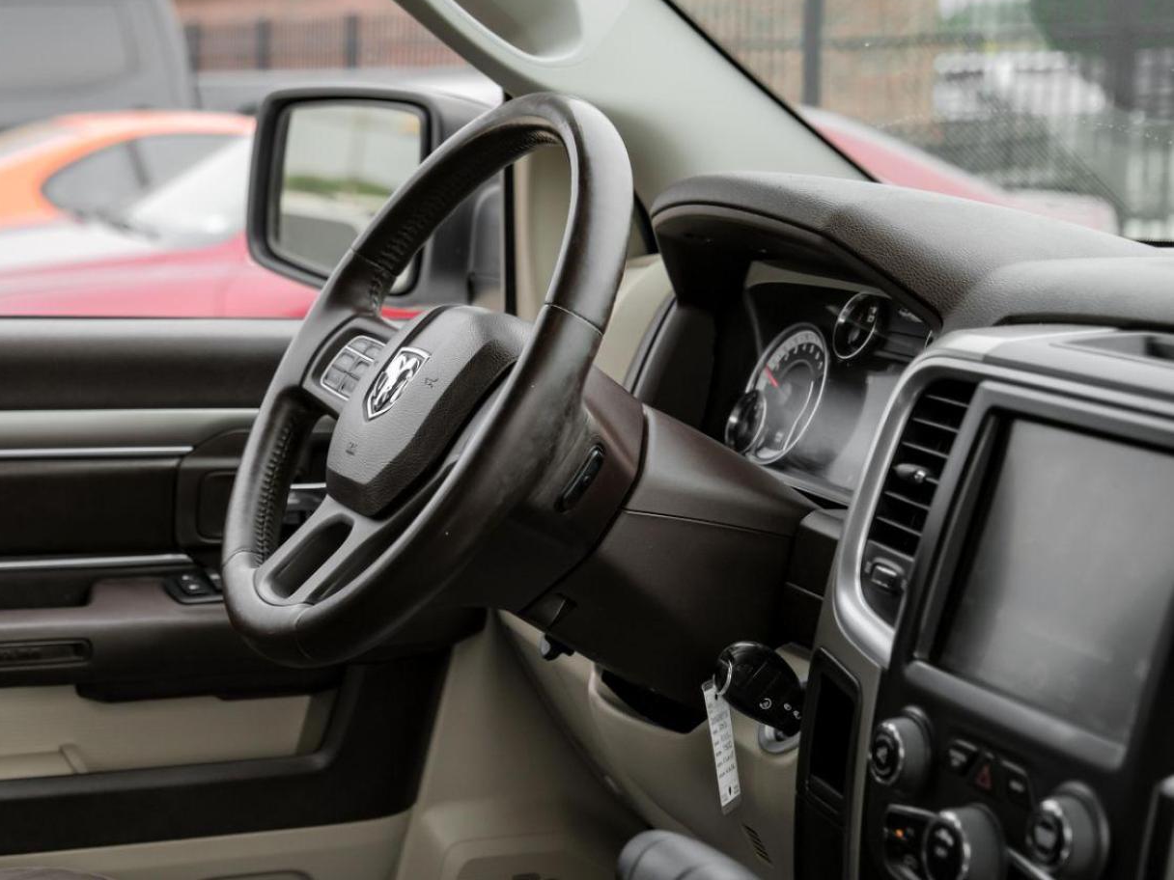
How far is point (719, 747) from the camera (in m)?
1.46
